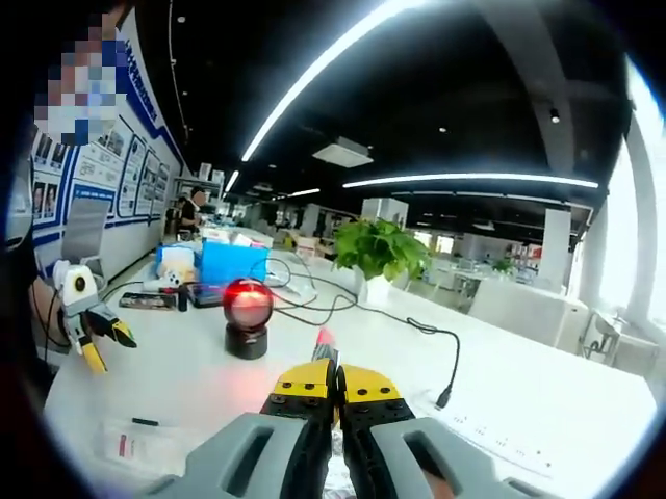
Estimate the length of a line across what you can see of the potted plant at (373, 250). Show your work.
Physical span ≈ 24.7 cm
Edge pixels: (350, 223), (395, 277)
Span in pixels = sqrt((395 - 350)^2 + (277 - 223)^2) = 70 px
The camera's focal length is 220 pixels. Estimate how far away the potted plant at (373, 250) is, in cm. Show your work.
Distance = focal length * physical span / span in pixels = 220 * 24.7 / 70 = 77.6 cm
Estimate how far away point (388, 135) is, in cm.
313.6
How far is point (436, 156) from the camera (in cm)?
334.4
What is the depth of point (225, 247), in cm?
59.5
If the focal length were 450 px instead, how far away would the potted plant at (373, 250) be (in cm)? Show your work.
Distance = focal length * physical span / span in pixels = 450 * 24.7 / 70 = 158.8 cm
